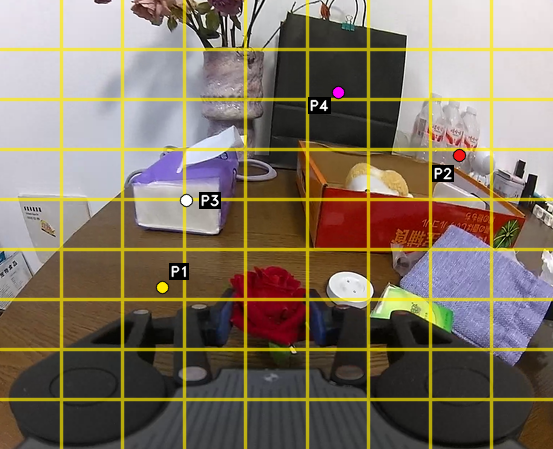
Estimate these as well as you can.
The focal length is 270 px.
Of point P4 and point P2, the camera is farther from point P2.
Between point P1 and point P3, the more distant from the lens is point P3.
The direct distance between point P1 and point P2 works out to 726 mm.
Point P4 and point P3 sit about 379 mm from each other.
